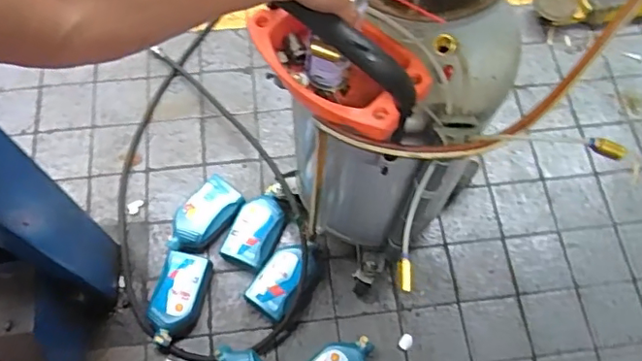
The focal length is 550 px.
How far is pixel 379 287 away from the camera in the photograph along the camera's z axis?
1351 mm

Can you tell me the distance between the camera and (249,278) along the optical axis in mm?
1389

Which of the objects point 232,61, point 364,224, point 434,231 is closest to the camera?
point 364,224

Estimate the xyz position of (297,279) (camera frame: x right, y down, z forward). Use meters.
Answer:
(-0.056, 0.236, 1.309)

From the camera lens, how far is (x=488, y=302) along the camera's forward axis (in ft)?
4.340

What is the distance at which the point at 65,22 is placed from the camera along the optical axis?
1.065 ft

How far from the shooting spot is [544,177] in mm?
1422

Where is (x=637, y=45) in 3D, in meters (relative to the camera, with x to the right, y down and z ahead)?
(0.863, -0.369, 1.504)

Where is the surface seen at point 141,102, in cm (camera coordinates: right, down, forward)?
(-52.4, -22.7, 160.8)

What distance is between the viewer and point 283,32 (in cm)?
76.1

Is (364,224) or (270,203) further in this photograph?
(270,203)

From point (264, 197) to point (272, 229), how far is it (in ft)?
0.314

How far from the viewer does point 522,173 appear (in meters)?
1.435

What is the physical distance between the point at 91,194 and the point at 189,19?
1.191 meters

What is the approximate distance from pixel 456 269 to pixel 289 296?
41.7 centimetres

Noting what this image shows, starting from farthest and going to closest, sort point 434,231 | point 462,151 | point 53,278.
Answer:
point 434,231
point 53,278
point 462,151

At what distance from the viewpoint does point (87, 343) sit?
53.75 inches

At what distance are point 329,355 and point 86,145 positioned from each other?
0.882 metres

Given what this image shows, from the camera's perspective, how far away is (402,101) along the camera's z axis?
648mm

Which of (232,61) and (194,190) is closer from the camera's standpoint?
(194,190)

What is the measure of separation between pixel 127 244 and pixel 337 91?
90.1 centimetres

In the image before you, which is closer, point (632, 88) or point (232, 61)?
point (632, 88)

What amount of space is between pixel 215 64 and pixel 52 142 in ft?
1.665
